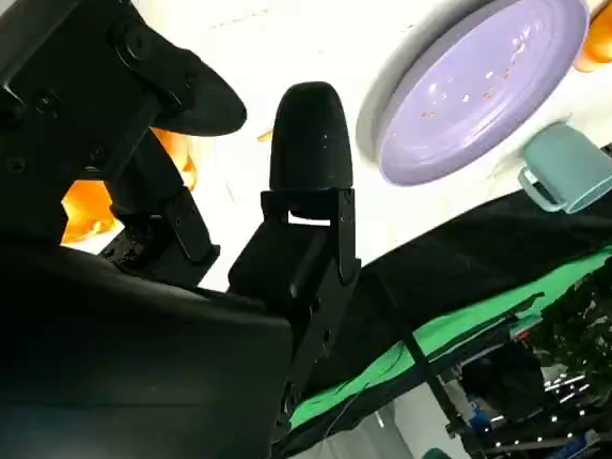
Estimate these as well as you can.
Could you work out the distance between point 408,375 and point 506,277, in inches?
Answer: 18.5 in
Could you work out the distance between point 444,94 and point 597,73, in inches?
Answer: 9.4 in
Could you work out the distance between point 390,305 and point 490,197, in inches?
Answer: 13.7 in
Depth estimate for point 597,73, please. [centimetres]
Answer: 45.6 cm
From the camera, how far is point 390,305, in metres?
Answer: 0.897 m
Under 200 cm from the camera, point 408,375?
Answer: yes
